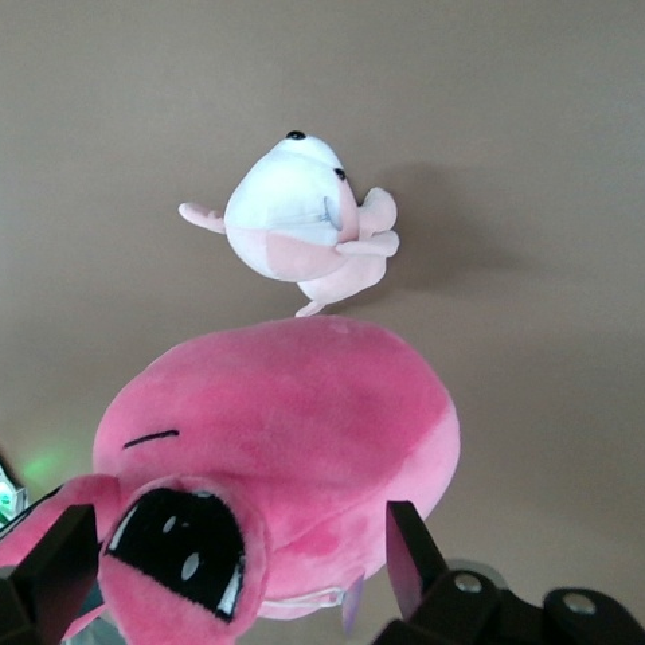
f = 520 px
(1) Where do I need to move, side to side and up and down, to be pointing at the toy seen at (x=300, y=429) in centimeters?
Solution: right by 2.0 cm, up by 1.6 cm
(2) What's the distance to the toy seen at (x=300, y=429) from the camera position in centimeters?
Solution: 19.8 cm
